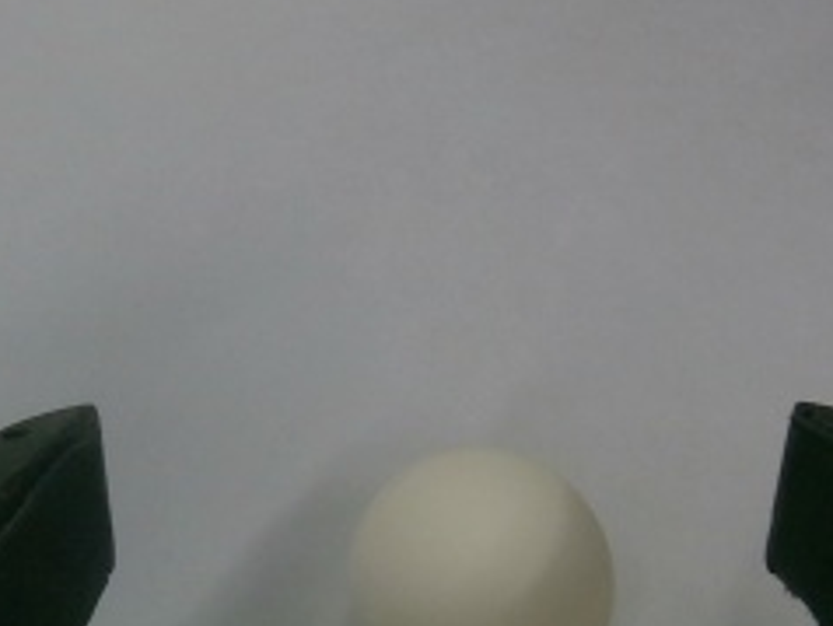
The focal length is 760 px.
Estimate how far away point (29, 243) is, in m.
0.182
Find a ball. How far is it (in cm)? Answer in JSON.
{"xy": [484, 585], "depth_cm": 10.4}
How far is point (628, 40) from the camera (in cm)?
25.6
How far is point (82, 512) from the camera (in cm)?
8.7
